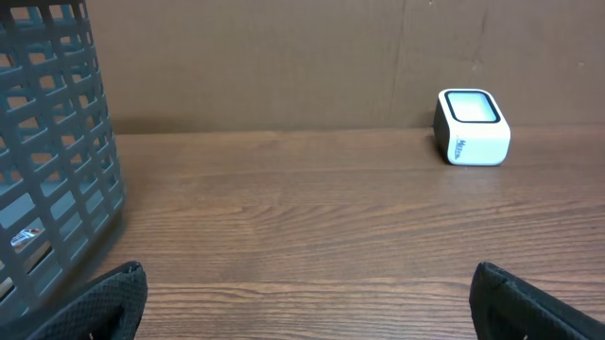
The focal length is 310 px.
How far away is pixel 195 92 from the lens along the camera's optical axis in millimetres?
610

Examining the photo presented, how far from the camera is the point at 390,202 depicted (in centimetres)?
40.9

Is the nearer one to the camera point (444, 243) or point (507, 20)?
point (444, 243)

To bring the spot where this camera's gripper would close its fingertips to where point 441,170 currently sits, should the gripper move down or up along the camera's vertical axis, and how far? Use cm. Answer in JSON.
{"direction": "up", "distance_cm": 3.6}

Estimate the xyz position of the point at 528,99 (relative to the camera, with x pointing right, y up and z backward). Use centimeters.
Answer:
(44.2, 14.2, -60.0)

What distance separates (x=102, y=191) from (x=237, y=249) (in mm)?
157

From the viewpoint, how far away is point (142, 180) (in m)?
0.472

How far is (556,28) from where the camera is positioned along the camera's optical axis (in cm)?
53.8

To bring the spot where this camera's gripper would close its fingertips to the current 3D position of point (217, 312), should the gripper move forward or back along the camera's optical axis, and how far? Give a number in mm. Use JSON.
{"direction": "forward", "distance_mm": 179}

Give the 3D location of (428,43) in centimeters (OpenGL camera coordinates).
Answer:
(22.5, 23.3, -55.4)

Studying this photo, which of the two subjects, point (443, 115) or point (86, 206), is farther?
point (443, 115)

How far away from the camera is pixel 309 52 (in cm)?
56.7

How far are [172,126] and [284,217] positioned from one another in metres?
0.393

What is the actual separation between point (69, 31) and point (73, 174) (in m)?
0.127

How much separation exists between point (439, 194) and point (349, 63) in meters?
0.297

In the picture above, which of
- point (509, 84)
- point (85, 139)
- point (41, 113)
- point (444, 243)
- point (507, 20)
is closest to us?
point (41, 113)

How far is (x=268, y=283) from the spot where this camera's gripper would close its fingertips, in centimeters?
22.2

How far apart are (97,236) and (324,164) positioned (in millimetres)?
320

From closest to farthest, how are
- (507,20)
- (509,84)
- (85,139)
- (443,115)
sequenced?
(85,139)
(443,115)
(507,20)
(509,84)

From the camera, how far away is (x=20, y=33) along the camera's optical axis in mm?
215

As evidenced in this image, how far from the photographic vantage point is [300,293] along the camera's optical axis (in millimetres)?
290

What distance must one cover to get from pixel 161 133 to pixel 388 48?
47.7 centimetres

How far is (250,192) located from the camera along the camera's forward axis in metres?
0.439

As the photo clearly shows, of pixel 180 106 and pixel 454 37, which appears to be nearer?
pixel 454 37

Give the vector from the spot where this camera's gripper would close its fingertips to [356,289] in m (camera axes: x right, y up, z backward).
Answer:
(0.051, -0.079, -0.198)

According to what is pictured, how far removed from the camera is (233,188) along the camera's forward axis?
447 millimetres

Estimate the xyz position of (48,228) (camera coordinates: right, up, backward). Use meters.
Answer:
(-0.215, -0.047, -0.255)
